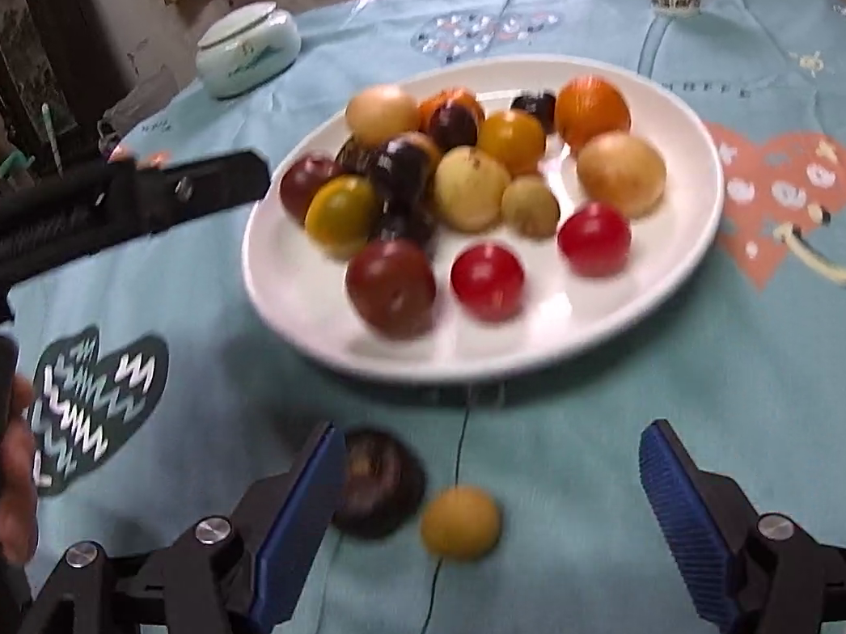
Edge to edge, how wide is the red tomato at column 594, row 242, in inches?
approximately 1.2 inches
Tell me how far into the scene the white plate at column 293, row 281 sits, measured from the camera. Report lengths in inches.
approximately 9.7 inches
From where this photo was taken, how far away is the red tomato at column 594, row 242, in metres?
approximately 0.208 metres
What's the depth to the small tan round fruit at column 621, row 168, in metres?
approximately 0.226 metres
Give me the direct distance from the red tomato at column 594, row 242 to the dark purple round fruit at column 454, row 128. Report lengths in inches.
approximately 4.2 inches
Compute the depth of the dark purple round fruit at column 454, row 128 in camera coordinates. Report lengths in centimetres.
approximately 25.8 centimetres
